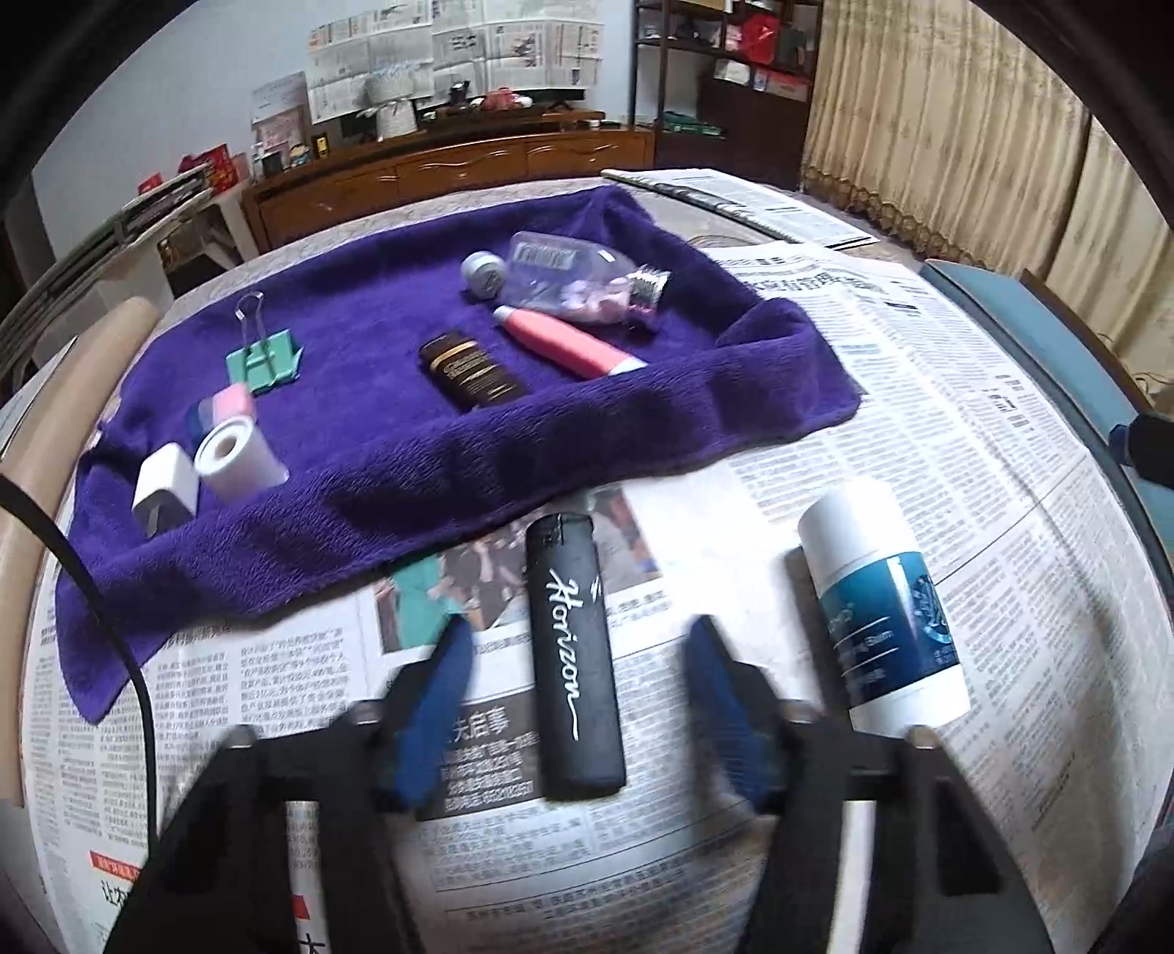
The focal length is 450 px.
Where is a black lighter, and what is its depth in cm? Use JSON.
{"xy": [580, 746], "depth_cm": 9.8}
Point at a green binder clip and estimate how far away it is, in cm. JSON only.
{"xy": [266, 362], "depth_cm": 18.2}
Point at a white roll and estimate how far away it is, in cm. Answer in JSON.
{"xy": [238, 465], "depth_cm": 12.5}
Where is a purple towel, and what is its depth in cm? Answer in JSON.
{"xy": [393, 475], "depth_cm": 11.7}
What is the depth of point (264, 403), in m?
0.180
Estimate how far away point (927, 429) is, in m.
0.179
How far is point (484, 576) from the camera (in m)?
0.135
